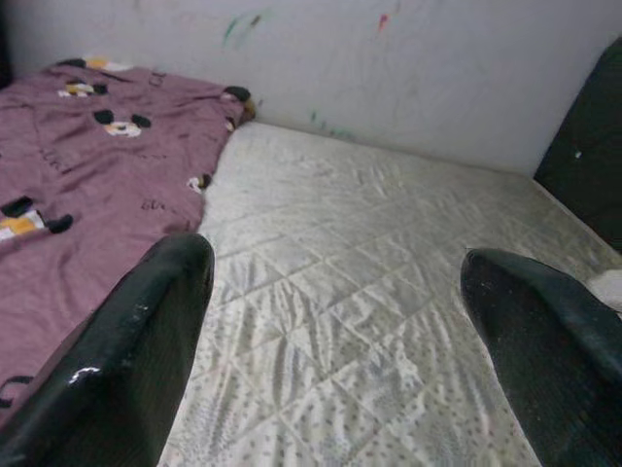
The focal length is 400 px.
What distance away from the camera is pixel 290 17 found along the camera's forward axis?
1208 mm

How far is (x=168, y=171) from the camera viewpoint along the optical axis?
880 mm

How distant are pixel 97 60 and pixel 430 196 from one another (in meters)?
1.107

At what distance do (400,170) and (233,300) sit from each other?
80.9cm

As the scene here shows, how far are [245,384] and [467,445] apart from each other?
0.294 m

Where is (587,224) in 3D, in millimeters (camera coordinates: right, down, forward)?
(831, -22, 1192)

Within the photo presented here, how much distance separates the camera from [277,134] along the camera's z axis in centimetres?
128.9

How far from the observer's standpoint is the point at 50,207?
69.6 centimetres

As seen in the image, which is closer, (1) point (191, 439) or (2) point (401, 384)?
(1) point (191, 439)

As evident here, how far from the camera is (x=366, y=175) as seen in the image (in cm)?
116.3

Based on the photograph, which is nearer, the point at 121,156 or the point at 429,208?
the point at 121,156

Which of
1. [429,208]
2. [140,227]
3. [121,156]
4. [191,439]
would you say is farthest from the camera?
[429,208]

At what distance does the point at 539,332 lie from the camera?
71mm

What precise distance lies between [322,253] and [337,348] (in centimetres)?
23.7

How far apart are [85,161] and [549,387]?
0.952m

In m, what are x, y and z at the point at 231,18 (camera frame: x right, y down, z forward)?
(-0.250, -0.651, 1.207)

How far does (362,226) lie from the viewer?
908 millimetres

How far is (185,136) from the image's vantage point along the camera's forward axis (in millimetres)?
1056

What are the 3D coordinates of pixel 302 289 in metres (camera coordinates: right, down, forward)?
(-0.019, 0.099, 0.682)

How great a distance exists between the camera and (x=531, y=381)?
75 mm

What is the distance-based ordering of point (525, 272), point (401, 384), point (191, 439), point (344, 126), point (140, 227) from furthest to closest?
point (344, 126), point (140, 227), point (401, 384), point (191, 439), point (525, 272)

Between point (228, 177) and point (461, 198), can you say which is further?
point (461, 198)
